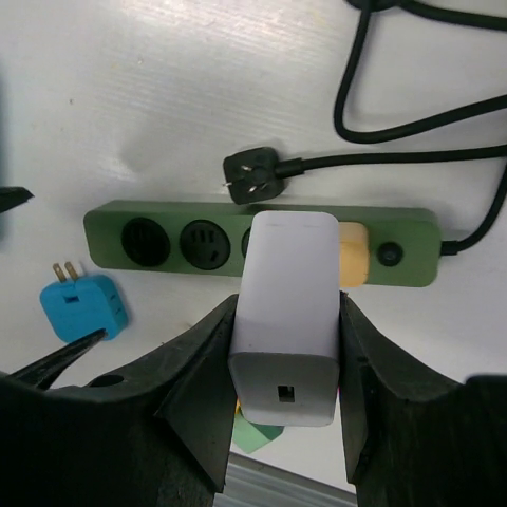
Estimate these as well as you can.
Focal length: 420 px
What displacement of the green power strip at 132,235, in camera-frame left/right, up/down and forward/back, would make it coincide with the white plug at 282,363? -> right 4.6 inches, then down 1.7 inches, then back 7.1 inches
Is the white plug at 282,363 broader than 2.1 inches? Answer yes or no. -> no
